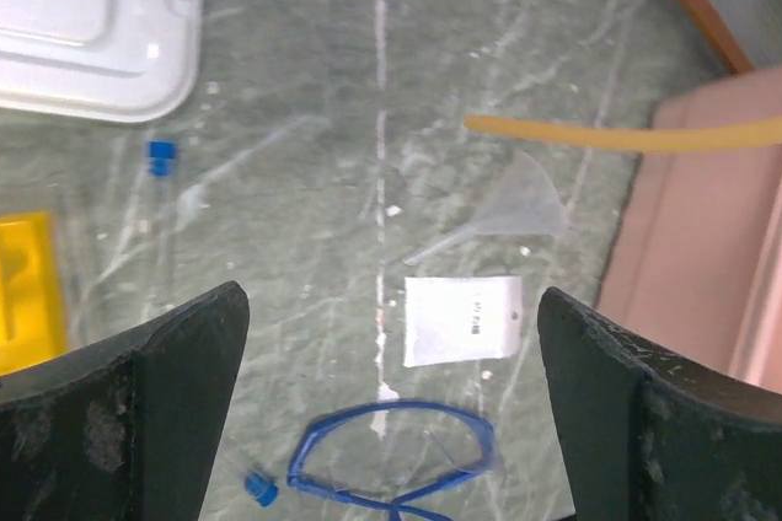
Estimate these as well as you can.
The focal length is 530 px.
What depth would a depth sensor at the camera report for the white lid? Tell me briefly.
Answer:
The depth of the white lid is 24.0 centimeters.
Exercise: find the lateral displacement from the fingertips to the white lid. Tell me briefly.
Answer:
Measured sideways from the fingers, the position of the white lid is 16.3 centimeters left.
